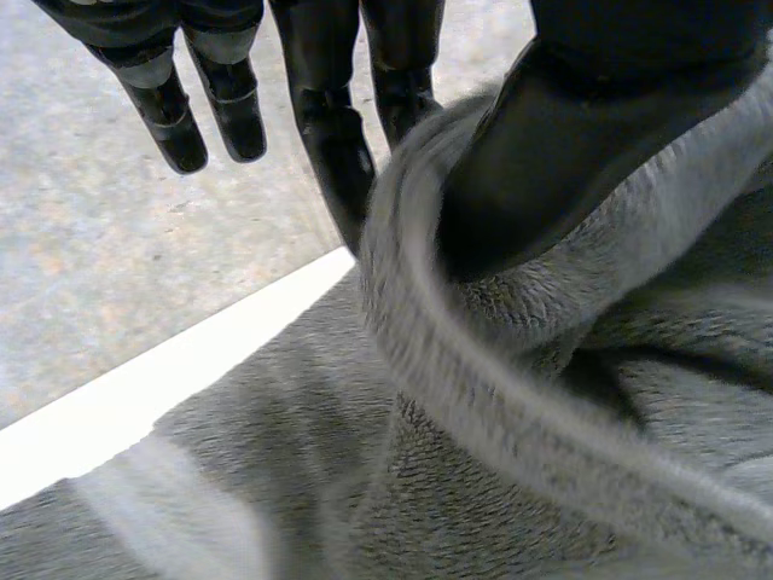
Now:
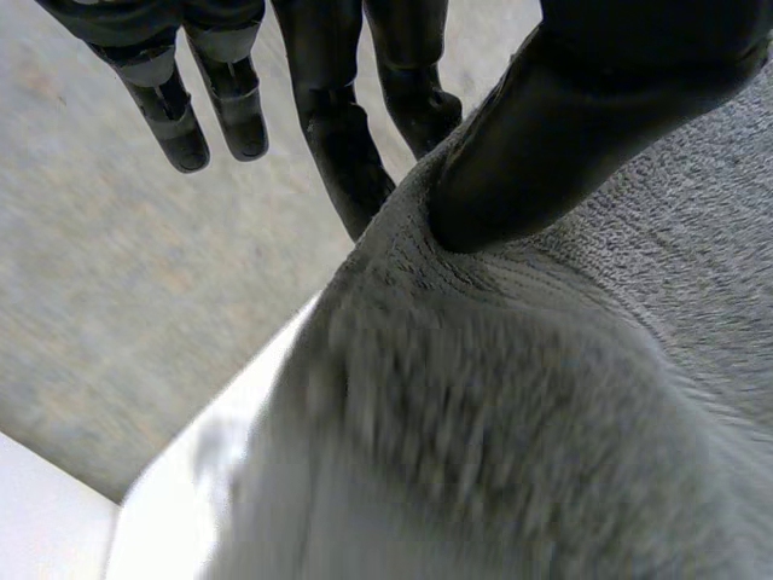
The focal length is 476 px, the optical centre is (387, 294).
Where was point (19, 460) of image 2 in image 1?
out of view
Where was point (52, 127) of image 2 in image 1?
out of view
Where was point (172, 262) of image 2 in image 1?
[53, 241]
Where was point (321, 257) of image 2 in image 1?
[227, 281]
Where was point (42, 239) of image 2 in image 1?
out of view
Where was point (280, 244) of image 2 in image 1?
[184, 255]
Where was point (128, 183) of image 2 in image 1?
[28, 144]
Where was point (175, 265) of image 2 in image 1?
[57, 244]
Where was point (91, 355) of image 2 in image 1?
out of view
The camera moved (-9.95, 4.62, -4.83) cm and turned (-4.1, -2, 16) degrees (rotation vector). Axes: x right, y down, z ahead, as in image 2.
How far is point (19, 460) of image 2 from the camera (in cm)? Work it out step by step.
Match in image 1: out of view, so can't triangulate
Estimated depth: about 53.2 cm
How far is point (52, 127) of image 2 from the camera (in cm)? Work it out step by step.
Match in image 1: out of view, so can't triangulate
Estimated depth: about 53.3 cm
